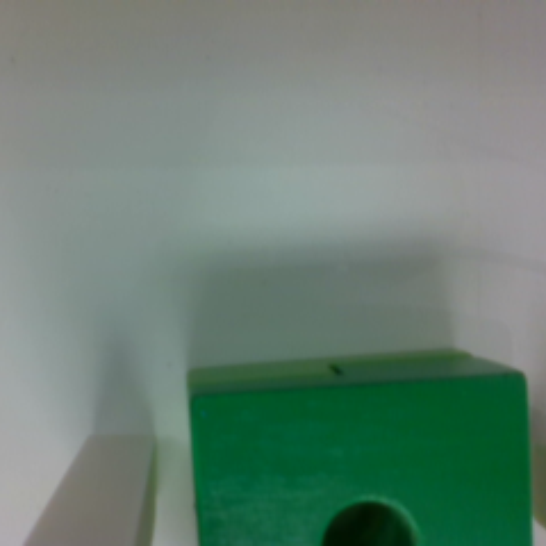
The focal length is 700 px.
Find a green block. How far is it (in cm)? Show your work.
Pixel: (396, 449)
Edge pixels: (194, 448), (528, 448)
Size in the image = 528 − 194 = 334 px
Physical size ≈ 5.9 cm
Distance = focal length × physical size ÷ size in the image = 700 × 5.9 ÷ 334 = 12.4 cm
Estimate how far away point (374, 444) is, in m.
0.123
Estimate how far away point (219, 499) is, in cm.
12.3
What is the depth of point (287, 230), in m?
0.149
